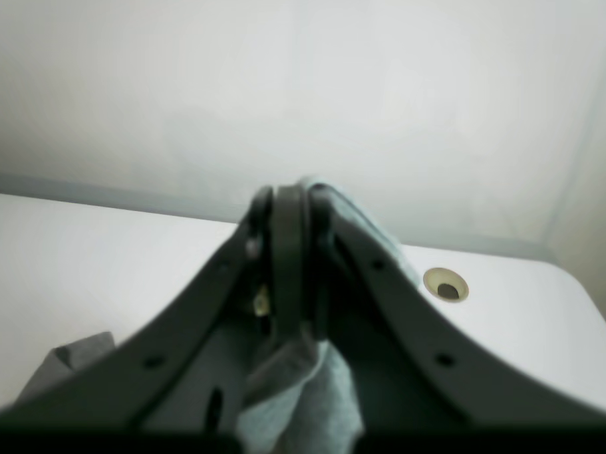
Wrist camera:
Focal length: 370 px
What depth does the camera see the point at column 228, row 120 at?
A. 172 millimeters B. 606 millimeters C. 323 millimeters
B
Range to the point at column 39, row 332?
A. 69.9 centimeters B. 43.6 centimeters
B
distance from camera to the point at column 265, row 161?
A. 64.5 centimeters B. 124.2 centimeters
A
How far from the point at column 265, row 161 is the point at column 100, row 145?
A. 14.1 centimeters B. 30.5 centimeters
B
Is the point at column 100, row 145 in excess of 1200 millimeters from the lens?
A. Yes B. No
B
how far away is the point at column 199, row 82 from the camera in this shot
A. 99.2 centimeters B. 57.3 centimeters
B
